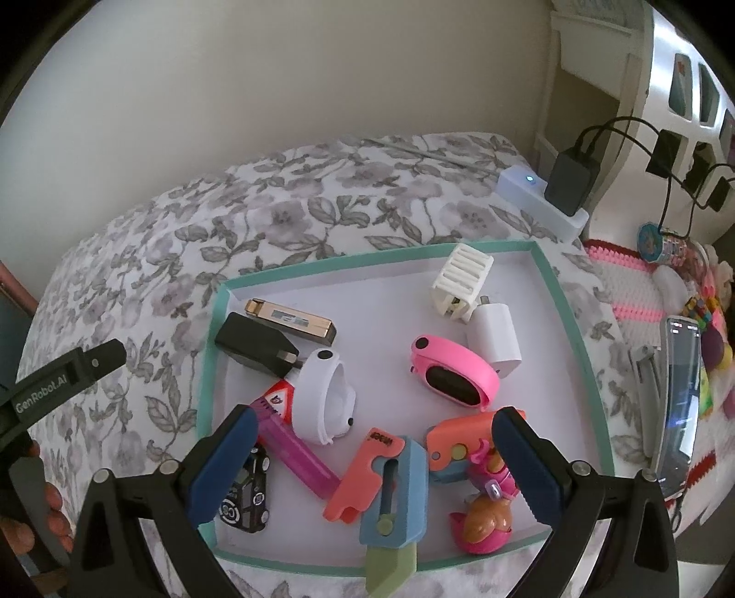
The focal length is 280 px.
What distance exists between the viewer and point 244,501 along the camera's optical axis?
0.144 metres

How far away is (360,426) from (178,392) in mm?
181

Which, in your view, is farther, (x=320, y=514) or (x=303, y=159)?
(x=303, y=159)

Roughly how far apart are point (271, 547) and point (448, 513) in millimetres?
131

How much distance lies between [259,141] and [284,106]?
84 mm

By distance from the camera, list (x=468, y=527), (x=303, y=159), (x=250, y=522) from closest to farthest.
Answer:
(x=468, y=527)
(x=250, y=522)
(x=303, y=159)

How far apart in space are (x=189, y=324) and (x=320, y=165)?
0.920ft

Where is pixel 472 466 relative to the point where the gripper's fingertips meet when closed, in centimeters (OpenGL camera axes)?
(5.7, -4.6, -1.4)

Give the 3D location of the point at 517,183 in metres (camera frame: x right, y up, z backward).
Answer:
(0.168, 0.162, -0.266)

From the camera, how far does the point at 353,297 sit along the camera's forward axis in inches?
9.54

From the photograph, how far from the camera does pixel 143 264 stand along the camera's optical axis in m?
0.315

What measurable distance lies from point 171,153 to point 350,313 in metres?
0.539

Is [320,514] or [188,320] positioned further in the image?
[188,320]

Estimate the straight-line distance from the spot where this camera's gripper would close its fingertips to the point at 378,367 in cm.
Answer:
8.2

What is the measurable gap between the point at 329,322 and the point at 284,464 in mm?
112

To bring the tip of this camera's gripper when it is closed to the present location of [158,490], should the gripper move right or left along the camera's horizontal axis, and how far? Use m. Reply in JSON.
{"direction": "left", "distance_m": 0.060}

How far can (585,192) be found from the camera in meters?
0.199

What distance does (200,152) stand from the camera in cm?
40.4

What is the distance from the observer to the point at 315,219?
30.0 cm

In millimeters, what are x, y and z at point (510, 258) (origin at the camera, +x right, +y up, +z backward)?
(128, 61, -236)

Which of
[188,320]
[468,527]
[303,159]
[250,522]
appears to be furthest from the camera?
[303,159]

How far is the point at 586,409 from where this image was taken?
16.3 centimetres

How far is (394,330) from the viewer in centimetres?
22.4

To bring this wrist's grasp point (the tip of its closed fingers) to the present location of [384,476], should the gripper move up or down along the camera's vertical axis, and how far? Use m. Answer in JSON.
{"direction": "down", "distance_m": 0.053}

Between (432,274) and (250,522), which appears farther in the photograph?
(432,274)

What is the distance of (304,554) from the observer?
0.486 ft

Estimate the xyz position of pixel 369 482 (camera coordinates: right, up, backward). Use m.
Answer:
(-0.002, -0.093, -0.149)
